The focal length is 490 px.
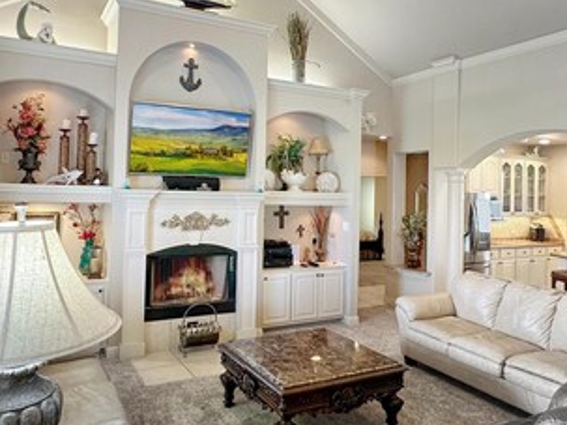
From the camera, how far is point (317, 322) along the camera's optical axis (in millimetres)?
6484

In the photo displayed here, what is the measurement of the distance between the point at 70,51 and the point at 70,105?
2.01ft

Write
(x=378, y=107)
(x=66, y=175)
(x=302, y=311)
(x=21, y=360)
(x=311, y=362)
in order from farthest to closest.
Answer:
(x=378, y=107)
(x=302, y=311)
(x=66, y=175)
(x=311, y=362)
(x=21, y=360)

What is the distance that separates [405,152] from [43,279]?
6.72 meters

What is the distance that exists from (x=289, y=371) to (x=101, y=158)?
3.33 metres

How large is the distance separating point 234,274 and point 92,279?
1.53 m

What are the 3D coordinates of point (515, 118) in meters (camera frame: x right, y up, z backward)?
(2.78, 1.14, -5.84)

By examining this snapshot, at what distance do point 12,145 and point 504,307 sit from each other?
506 cm

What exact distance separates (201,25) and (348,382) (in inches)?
160

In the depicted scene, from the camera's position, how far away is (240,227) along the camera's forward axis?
5.72 metres

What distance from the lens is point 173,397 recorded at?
4155 millimetres

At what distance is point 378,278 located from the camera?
7.89 m

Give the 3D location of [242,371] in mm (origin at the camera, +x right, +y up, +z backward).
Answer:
(-302, -1146, -3697)

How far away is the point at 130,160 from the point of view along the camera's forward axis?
17.0 feet

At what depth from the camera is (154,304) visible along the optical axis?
17.7 feet

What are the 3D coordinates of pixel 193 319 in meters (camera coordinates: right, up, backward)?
(-0.99, -1.14, -5.50)

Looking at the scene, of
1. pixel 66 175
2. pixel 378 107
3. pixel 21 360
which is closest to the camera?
pixel 21 360

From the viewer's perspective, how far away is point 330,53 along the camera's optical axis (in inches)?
278

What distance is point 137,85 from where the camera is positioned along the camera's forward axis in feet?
17.4

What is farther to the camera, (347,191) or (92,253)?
(347,191)

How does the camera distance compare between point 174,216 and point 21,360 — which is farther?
point 174,216

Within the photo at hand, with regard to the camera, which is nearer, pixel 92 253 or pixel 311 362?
pixel 311 362

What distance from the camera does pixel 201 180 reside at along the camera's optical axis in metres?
5.55
